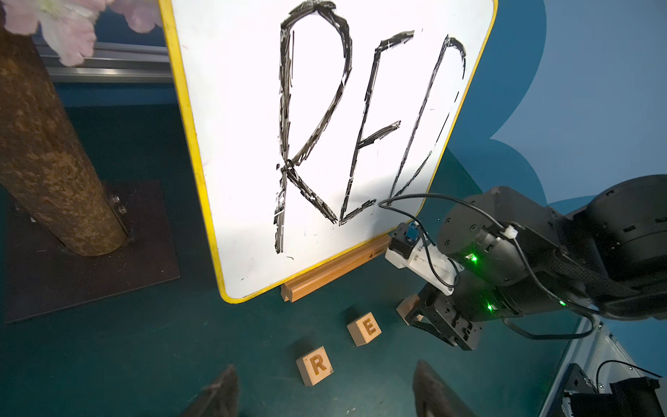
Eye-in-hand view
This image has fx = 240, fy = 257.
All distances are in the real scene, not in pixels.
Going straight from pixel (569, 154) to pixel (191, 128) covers 0.769 m.
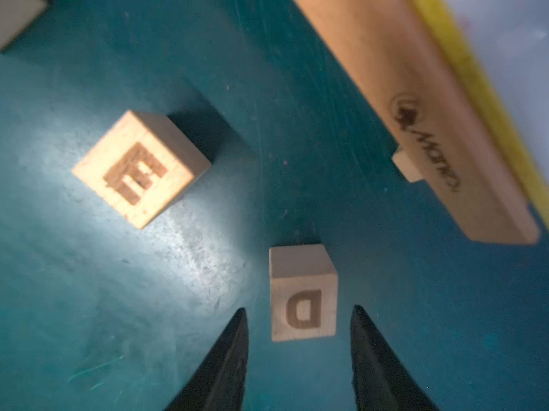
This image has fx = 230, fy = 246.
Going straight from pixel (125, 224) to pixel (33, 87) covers 0.064 m.
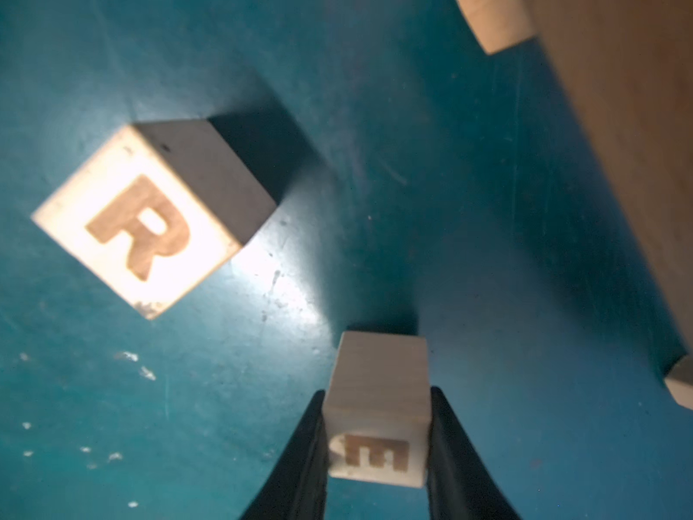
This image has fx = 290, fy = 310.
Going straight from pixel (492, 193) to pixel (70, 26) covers 0.121 m.
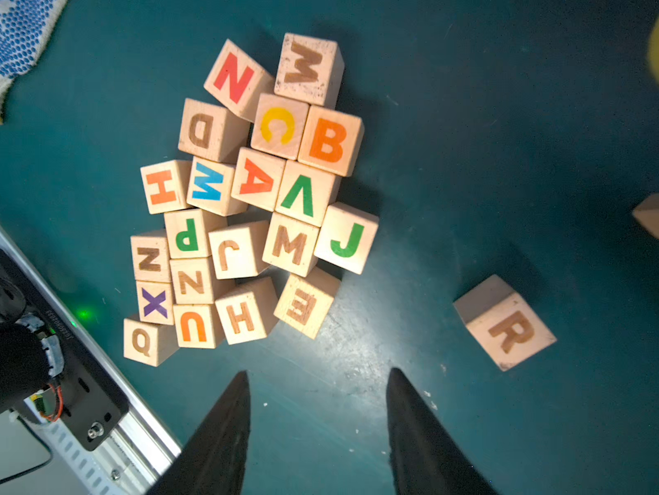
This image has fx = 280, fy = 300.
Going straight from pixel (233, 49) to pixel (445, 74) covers 0.123 m.
